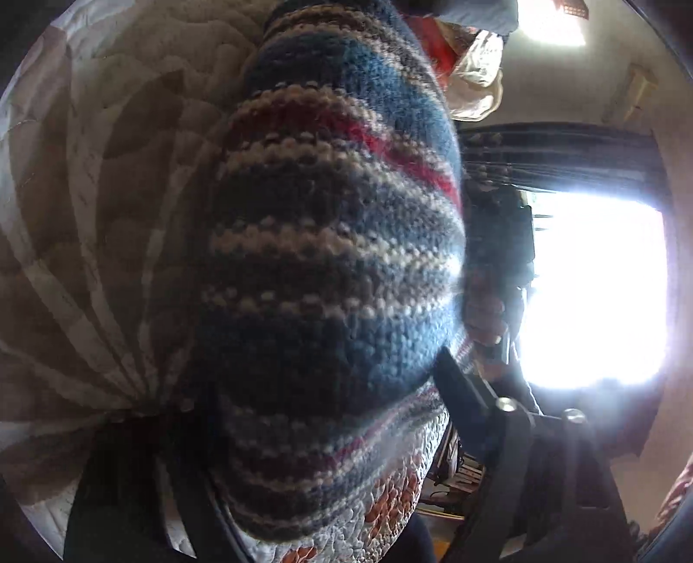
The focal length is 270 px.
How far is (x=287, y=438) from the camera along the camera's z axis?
6.1 cm

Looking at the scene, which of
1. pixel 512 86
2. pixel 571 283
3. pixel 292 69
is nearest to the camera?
pixel 292 69

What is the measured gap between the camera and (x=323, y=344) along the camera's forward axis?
2.41 inches

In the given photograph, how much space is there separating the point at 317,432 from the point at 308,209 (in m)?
0.06

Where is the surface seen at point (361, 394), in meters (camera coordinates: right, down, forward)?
(0.003, 0.030, 0.069)

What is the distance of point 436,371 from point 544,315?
288.6cm

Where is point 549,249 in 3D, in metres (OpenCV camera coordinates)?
(1.999, -0.356, 2.070)

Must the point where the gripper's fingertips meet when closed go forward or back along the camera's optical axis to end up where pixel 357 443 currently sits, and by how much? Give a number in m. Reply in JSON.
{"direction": "back", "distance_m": 0.055}

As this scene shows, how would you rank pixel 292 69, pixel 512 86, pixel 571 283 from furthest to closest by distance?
pixel 571 283, pixel 512 86, pixel 292 69

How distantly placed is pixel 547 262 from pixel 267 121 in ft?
9.41

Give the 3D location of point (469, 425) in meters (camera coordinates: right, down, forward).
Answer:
(0.042, 0.049, 0.075)

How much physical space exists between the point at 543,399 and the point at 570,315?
3.228ft

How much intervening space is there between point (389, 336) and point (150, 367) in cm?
7.9

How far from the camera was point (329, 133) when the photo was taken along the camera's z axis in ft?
0.20

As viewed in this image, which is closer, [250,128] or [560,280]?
[250,128]

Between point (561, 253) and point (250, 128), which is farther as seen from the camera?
point (561, 253)

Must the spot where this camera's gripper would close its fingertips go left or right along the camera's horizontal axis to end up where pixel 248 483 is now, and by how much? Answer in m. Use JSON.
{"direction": "left", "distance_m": 0.031}

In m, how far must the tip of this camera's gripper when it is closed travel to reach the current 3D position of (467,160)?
2.66

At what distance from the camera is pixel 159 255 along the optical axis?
0.230 ft

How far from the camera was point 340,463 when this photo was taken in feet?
0.23

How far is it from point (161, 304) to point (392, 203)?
3.18 inches

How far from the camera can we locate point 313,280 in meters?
0.06

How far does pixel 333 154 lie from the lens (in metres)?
0.06

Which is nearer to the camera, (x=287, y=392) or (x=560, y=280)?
(x=287, y=392)

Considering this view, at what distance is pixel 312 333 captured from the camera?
6.1cm

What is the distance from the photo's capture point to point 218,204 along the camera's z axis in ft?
0.22

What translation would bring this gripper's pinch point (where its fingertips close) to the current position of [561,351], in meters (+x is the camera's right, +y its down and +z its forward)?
(2.297, 0.684, 1.979)
